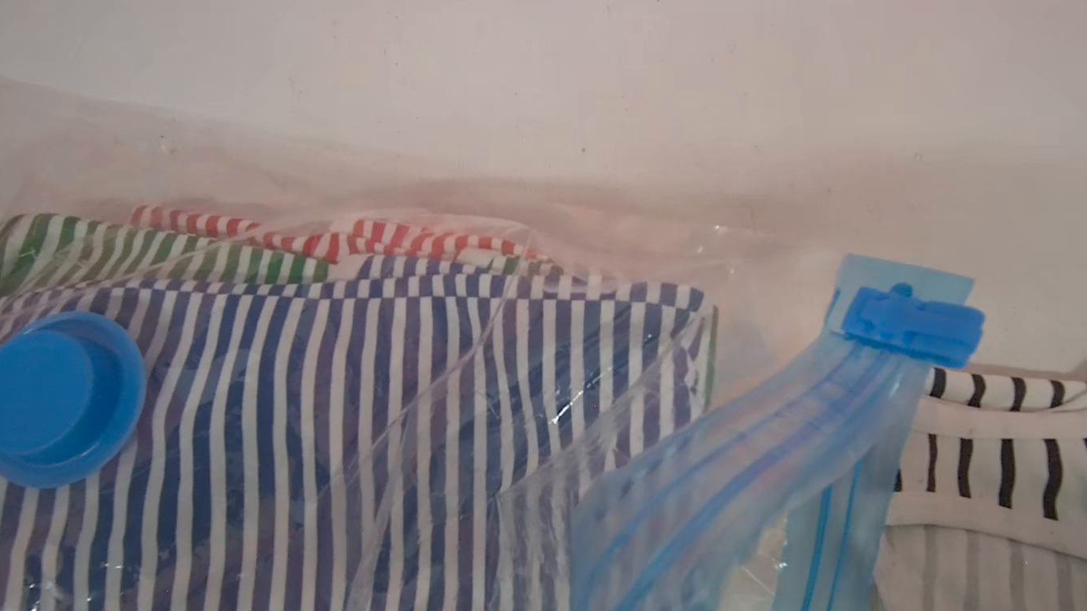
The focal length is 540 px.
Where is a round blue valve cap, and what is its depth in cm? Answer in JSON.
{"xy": [58, 398], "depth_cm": 16.0}
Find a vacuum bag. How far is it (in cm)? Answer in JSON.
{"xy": [48, 152], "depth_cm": 25.1}
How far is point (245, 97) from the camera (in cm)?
26.0
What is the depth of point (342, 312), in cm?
19.9
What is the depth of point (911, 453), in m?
0.216
